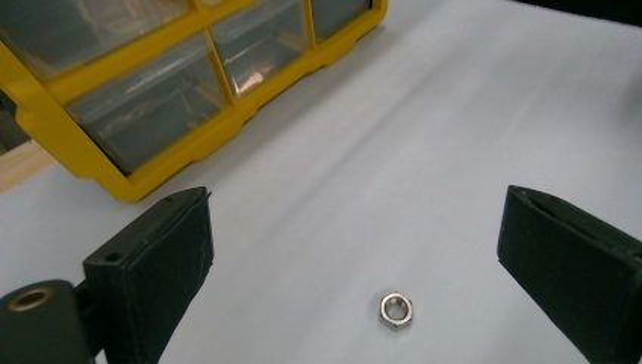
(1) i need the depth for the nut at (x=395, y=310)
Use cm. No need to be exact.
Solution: 23
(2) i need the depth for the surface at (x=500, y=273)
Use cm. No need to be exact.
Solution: 24
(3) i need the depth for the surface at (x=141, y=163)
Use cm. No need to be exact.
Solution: 29
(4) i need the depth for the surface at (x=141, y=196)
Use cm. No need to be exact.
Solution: 29
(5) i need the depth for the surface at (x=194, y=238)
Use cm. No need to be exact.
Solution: 8
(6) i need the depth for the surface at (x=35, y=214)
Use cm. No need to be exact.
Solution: 30
